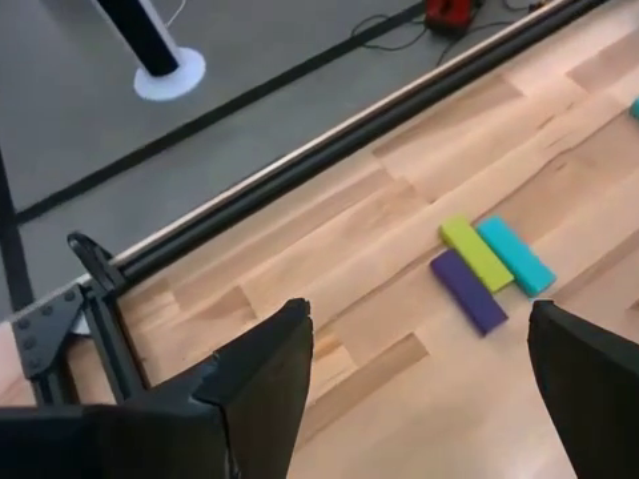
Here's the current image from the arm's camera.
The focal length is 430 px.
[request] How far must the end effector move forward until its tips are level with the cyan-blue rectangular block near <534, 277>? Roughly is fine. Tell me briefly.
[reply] Something like 23 centimetres.
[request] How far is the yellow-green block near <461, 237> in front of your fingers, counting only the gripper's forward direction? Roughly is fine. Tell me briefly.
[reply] Roughly 26 centimetres ahead of the tips.
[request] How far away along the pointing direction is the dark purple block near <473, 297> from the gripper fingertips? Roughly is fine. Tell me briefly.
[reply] The dark purple block near <473, 297> is 22 centimetres ahead.
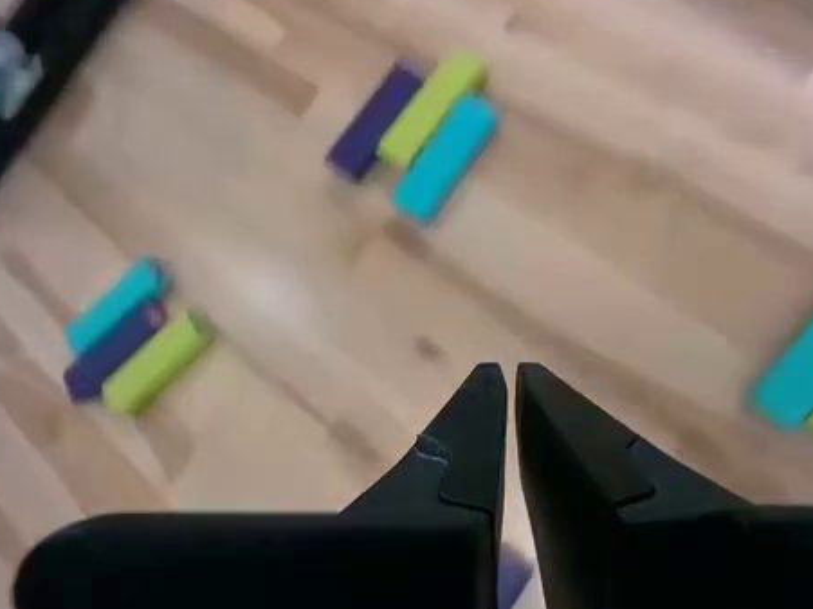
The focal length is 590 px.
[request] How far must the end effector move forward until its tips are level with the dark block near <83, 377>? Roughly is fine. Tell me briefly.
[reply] Something like 23 centimetres.
